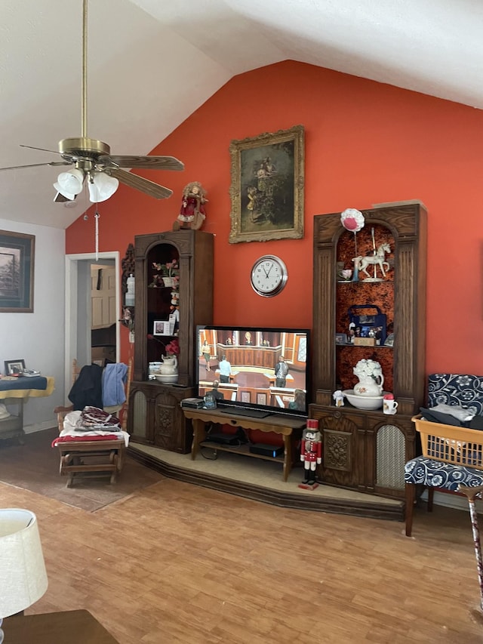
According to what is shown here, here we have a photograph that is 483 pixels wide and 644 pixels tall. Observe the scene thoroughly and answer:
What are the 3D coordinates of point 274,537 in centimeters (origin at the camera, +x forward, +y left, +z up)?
(330, -22, -147)

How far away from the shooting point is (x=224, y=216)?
5055 millimetres

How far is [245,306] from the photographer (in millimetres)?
4914

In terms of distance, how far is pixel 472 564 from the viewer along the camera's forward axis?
2975 millimetres

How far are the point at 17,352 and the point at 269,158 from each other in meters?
3.71

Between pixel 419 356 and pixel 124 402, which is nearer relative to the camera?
pixel 419 356

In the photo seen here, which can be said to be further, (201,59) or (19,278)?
(19,278)

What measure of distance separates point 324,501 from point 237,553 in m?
0.94

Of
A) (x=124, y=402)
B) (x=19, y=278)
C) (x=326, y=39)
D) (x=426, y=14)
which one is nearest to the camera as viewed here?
(x=426, y=14)

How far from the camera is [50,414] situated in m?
6.22

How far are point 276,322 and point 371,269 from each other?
42.9 inches

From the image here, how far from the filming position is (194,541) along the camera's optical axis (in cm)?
323

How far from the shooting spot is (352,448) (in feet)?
12.6

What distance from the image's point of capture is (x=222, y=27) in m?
4.07

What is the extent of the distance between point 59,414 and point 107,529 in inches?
58.8

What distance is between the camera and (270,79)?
4.74 m

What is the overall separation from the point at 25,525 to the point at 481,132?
12.9ft

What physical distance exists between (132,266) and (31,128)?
1.79 meters

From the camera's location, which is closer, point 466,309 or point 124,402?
point 466,309

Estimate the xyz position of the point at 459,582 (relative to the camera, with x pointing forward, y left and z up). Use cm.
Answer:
(276, -124, -149)

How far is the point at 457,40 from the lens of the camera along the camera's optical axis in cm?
230

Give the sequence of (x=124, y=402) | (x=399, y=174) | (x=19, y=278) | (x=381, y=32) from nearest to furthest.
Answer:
(x=381, y=32), (x=399, y=174), (x=124, y=402), (x=19, y=278)

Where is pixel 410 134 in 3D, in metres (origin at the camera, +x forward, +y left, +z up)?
(4.00, -1.40, 1.55)
